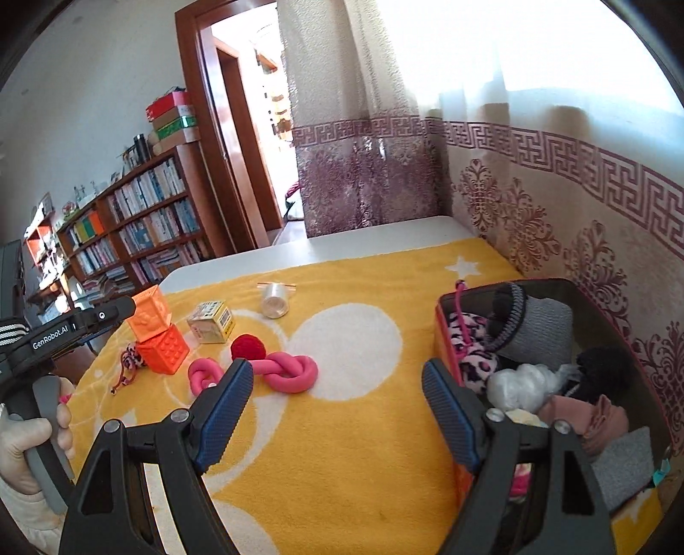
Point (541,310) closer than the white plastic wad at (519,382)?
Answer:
no
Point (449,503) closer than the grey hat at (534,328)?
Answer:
yes
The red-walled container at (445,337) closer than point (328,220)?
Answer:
yes
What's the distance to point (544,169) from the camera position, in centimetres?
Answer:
Somewhere near 20.9 centimetres.
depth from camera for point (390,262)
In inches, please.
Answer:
About 17.1 inches from the camera.
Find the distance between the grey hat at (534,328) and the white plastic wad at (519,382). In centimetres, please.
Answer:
Around 4.7 centimetres.
